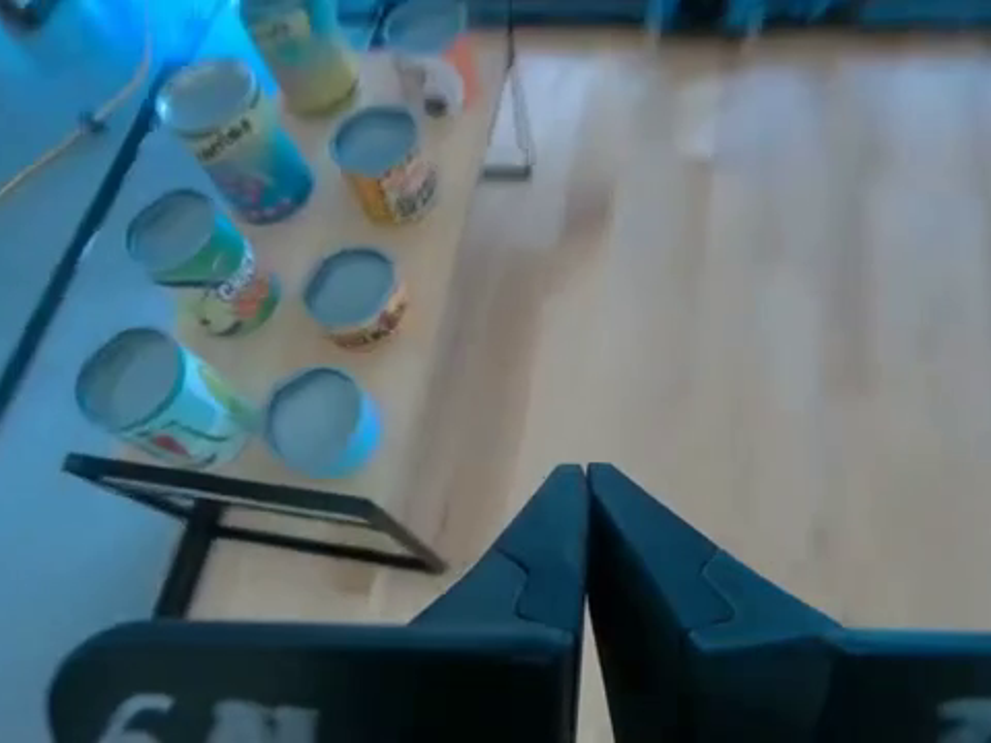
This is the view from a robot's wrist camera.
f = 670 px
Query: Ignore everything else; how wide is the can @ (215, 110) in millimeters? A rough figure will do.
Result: Around 61 mm across.
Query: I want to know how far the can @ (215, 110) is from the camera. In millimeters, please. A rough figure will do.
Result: About 426 mm.
